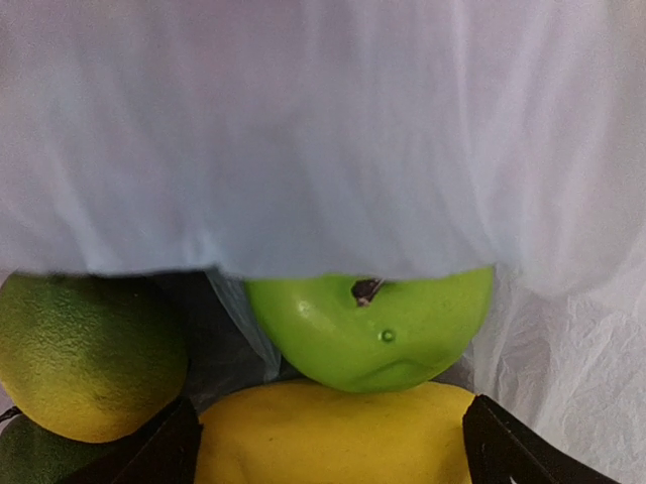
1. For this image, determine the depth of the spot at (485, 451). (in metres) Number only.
0.08
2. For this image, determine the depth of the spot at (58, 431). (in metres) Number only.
0.07
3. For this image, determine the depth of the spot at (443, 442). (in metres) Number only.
0.09
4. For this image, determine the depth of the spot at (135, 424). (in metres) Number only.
0.09
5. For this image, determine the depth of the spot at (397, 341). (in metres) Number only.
0.08
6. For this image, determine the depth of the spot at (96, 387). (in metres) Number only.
0.08
